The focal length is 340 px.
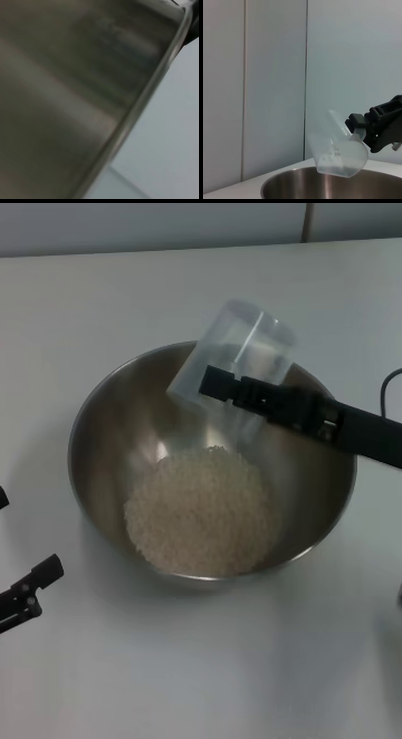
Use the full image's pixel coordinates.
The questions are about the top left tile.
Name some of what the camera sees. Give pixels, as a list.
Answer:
- bowl (25, 90)

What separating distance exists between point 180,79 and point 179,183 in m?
0.264

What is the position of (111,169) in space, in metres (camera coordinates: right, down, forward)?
(0.030, 0.179, 0.873)

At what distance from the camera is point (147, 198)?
2.876ft

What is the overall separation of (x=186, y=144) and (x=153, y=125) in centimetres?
8.9

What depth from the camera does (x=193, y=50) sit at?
75.3 centimetres

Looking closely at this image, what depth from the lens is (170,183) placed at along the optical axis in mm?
858

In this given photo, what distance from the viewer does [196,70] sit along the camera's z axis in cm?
76.4

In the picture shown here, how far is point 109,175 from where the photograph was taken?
854mm

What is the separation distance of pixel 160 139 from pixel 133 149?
0.237 feet

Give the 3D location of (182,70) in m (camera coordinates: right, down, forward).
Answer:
(0.186, -0.066, 0.770)

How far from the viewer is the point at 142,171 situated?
34.09 inches

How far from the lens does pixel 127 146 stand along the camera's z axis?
85.5 centimetres

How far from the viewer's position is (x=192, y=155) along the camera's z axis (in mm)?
825

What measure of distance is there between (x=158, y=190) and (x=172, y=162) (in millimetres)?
85
